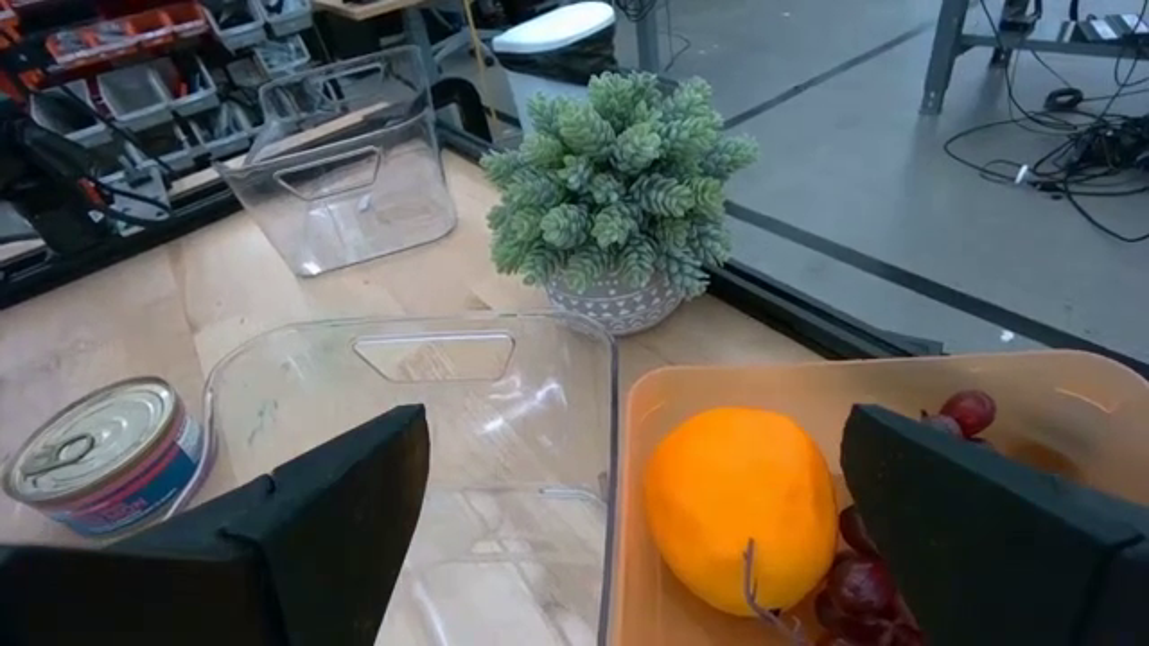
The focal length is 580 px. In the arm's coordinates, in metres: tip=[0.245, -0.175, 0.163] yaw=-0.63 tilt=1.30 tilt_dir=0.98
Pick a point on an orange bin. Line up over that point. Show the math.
Orange bin: at (1070, 395)
Going straight down, the gripper lands: below the image
Error right in the image: about 0.165 m
Error up in the image: about 0.086 m
Image right, in the arm's axes = (cos(yaw), sin(yaw)) = (cos(-0.63), sin(-0.63)) = (0.808, -0.589)
Image up, in the arm's axes = (-sin(yaw), cos(yaw)) = (0.589, 0.808)
Move = error right * image right + error up * image up = 0.165 * (0.808, -0.589) + 0.086 * (0.589, 0.808) = (0.184, -0.028) m
New position = tip + move = (0.245, -0.175) + (0.184, -0.028) = (0.429, -0.203) m
Distance to move = sqrt(0.184^2 + (-0.028)^2) = 0.186 m
Lined up to begin with (within 0.02 m)? 0.186 >= 0.02, so no
